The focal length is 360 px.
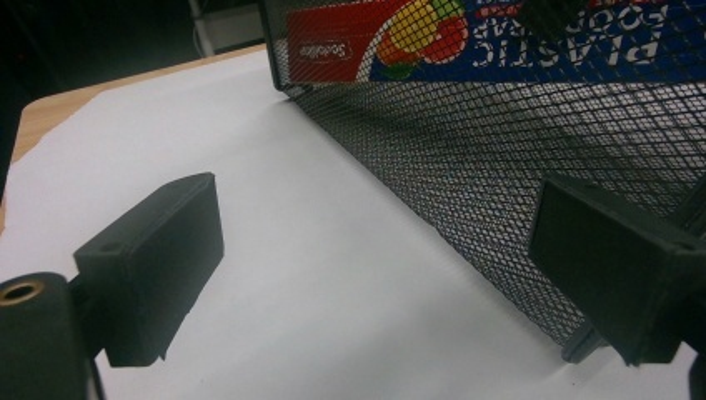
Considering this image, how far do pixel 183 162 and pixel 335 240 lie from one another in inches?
5.80

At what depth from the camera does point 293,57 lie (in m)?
0.307

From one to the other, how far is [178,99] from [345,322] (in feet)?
0.983

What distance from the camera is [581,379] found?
14.9 centimetres

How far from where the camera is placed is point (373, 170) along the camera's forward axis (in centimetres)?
25.5

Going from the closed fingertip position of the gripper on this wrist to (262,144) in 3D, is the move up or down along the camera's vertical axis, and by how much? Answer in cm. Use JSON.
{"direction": "up", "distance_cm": 5.1}

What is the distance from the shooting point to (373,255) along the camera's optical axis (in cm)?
20.2

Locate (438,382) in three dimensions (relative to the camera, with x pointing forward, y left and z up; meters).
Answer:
(0.151, -0.037, -0.077)

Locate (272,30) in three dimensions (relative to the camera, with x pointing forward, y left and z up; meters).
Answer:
(0.312, 0.069, 0.146)

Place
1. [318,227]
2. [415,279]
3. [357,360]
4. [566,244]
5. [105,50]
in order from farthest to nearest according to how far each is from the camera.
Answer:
[105,50]
[318,227]
[415,279]
[357,360]
[566,244]

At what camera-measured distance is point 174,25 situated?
160.2 centimetres

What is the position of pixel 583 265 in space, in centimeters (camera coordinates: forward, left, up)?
(7.8, -5.1, -1.4)

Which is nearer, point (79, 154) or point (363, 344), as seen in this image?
point (363, 344)

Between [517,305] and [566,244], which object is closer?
[566,244]

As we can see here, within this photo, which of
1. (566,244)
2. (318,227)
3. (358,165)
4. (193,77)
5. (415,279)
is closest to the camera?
(566,244)

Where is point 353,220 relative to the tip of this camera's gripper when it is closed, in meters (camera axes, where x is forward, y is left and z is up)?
(0.111, 0.009, -0.007)

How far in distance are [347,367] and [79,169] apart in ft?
0.855

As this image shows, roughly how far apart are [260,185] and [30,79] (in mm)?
1505

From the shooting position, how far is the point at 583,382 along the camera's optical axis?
0.484 feet

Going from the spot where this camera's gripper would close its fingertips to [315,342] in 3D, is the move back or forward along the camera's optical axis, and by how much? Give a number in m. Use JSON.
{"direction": "forward", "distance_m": 0.054}

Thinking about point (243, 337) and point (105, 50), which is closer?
point (243, 337)

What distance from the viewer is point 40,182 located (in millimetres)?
268

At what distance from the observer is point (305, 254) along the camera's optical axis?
205 millimetres

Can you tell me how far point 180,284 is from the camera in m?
0.079

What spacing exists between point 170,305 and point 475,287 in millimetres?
150

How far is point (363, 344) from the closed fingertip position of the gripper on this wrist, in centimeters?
7.9

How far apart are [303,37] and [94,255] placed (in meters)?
0.263
